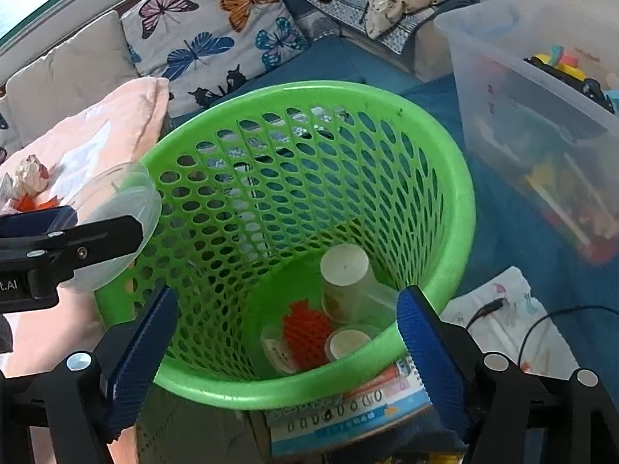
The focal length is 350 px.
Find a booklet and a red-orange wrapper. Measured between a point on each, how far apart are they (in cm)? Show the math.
Booklet: at (341, 417), depth ≈ 33.0 cm
Red-orange wrapper: at (307, 326), depth ≈ 37.9 cm
Offset across the image ≈ 10.4 cm
Depth offset = 37.9 - 33.0 = 4.9 cm
Distance = sqrt(offset across the image^2 + depth offset^2) = sqrt(10.4^2 + 4.9^2) = 11.5 cm
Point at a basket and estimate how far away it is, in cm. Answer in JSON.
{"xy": [455, 183], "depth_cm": 19.6}
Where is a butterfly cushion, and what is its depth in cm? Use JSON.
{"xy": [221, 24], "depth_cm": 107.3}
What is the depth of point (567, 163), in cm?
35.0
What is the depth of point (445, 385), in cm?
7.4
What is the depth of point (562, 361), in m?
0.298
